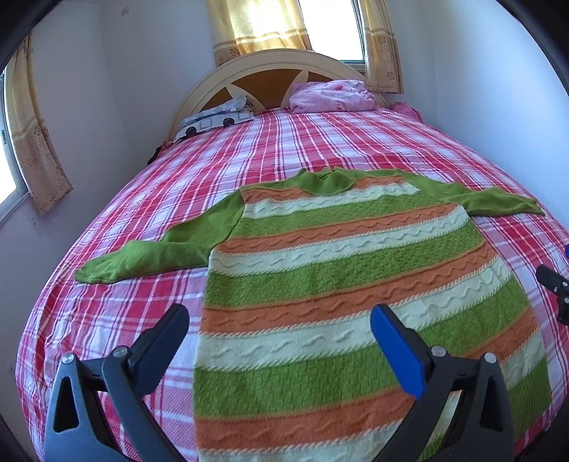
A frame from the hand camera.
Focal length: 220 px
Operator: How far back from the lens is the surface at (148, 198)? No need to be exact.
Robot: 57 centimeters
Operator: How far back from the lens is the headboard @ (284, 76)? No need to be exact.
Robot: 134 centimeters
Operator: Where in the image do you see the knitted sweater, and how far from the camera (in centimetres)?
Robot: (349, 273), 24 centimeters
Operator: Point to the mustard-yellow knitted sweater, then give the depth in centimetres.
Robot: no mustard-yellow knitted sweater in this image
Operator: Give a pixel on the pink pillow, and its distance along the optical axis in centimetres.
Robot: (330, 95), 113 centimeters
